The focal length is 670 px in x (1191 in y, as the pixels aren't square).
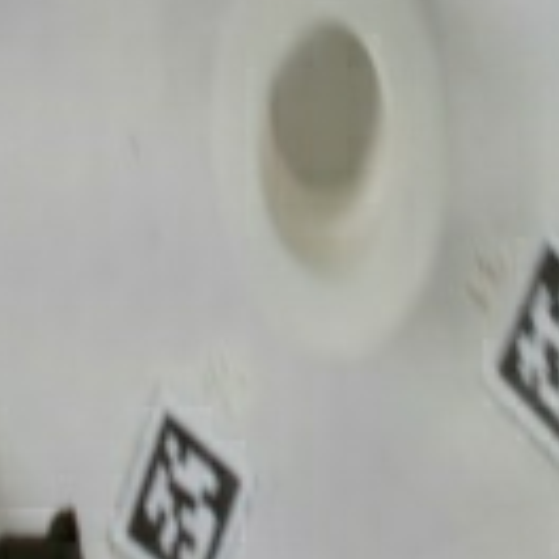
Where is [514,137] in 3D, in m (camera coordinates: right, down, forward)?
(0.051, -0.017, 0.142)

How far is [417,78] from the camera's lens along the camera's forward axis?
0.460 feet

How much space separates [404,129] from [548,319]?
0.138ft

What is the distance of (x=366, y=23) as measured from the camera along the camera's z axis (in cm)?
13.8

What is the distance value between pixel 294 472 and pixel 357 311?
0.087 ft

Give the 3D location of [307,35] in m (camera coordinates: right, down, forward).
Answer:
(0.006, -0.029, 0.138)

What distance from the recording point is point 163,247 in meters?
0.147

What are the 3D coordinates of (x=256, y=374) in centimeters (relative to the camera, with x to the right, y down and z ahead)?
(-0.5, 1.2, 15.2)

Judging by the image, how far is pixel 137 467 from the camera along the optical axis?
0.156 metres

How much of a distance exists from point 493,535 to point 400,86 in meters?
0.066

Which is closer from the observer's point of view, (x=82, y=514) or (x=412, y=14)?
(x=412, y=14)

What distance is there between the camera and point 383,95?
0.462ft

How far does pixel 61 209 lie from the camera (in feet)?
0.477

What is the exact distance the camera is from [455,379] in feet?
0.500

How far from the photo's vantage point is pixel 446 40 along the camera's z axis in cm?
13.9

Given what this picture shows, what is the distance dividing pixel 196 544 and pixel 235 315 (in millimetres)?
33

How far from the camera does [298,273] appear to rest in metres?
0.148

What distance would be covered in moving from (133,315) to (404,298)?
6.0cm

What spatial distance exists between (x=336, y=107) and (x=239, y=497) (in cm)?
5.6
